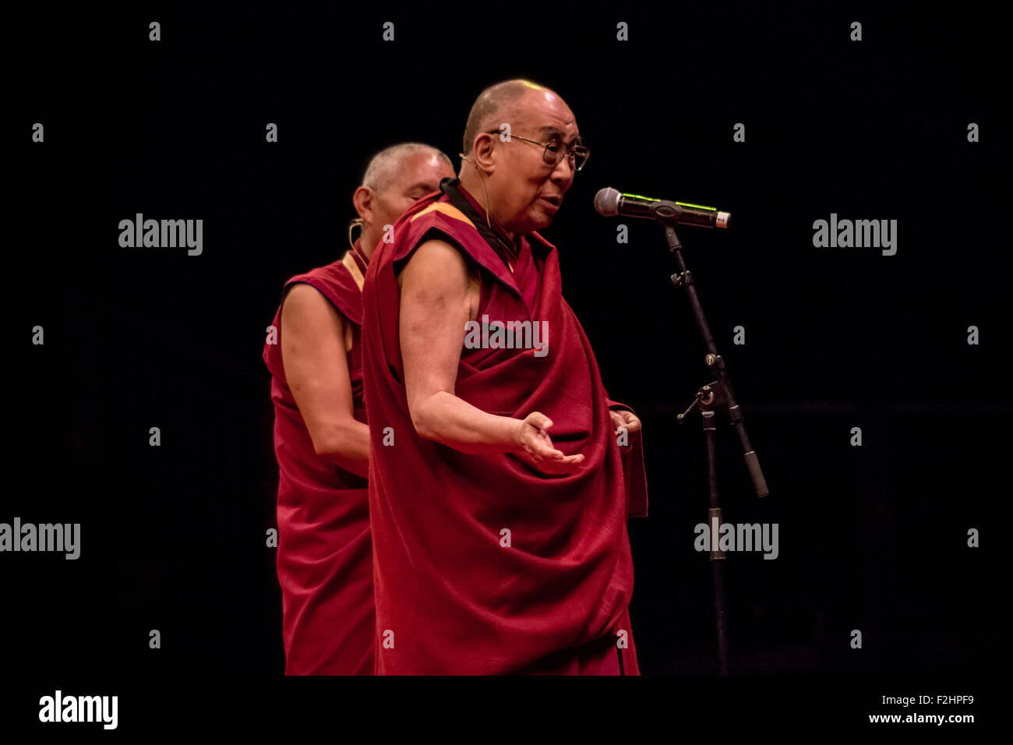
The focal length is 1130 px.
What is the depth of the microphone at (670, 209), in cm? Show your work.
Edge pixels: (594, 200), (731, 217)
True size parallel to the image plane ≈ 27.0 cm
Size in the image = sqrt((731 - 594)^2 + (217 - 200)^2) = 138 px
Distance from the camera = focal length * true size / size in the image = 1130 * 27.0 / 138 = 221.1 cm
